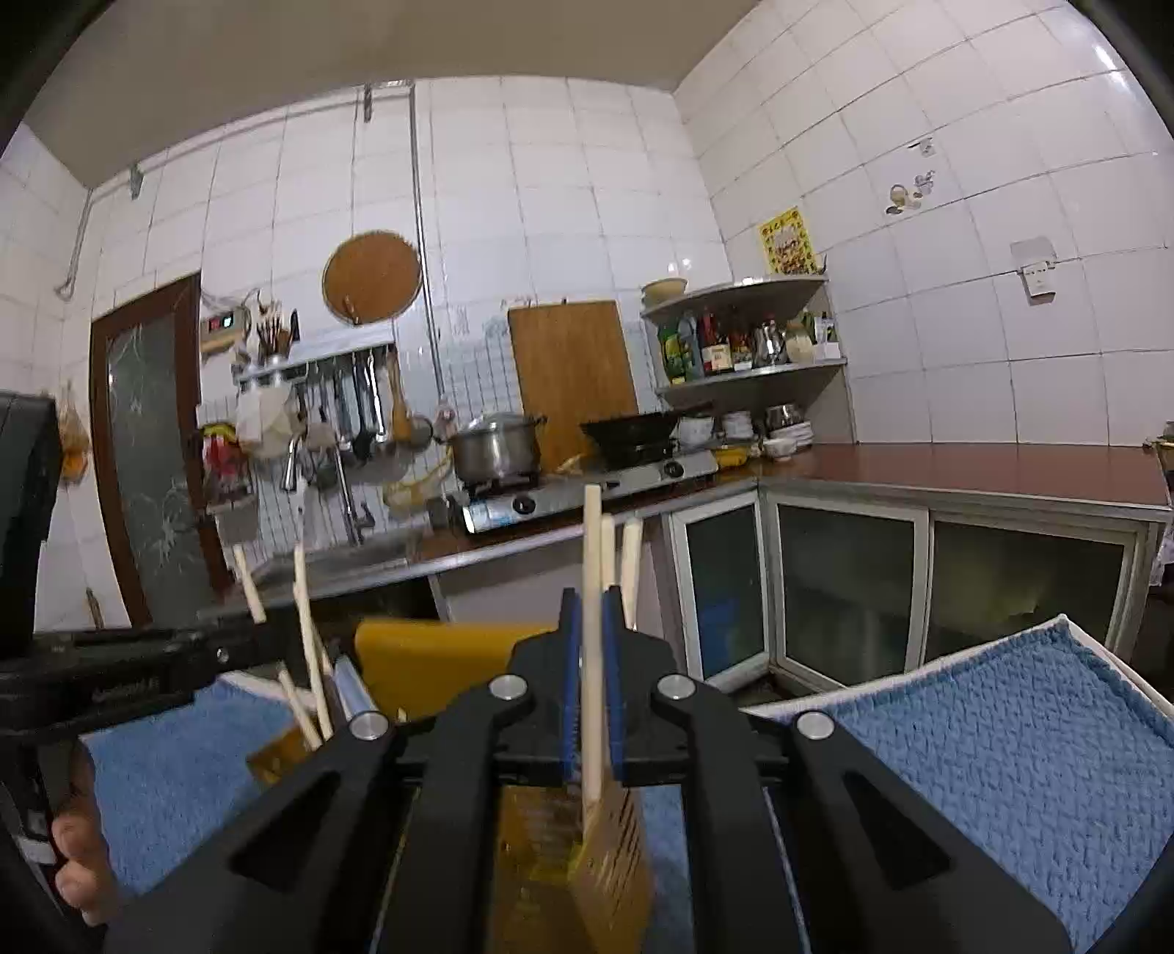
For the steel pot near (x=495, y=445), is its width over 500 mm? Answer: No.
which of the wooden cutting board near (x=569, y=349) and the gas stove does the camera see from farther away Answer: wooden cutting board
